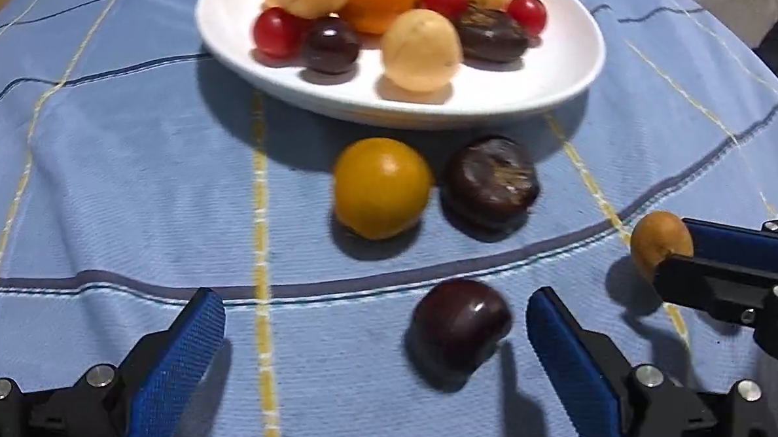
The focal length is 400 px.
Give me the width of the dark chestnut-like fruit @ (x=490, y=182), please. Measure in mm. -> 37 millimeters.
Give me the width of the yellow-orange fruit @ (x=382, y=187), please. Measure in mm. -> 36 millimeters.
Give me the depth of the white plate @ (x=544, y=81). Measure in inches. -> 8.4 inches.
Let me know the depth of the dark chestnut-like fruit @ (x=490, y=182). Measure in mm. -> 153 millimeters.
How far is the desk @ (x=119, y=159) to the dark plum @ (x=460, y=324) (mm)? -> 178 millimeters.
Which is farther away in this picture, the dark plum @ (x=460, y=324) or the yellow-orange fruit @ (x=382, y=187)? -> The yellow-orange fruit.
